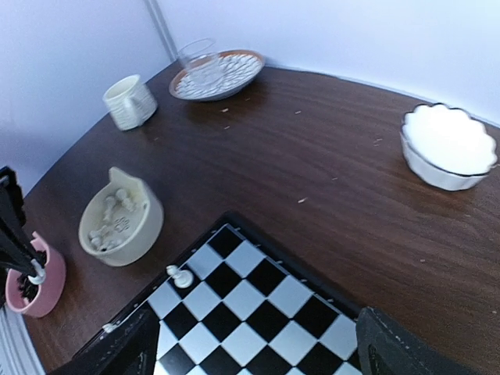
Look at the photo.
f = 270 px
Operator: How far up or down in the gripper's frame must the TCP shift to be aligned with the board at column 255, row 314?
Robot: Down by 0.12 metres.
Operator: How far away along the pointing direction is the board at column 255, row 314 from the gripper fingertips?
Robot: 0.10 metres.
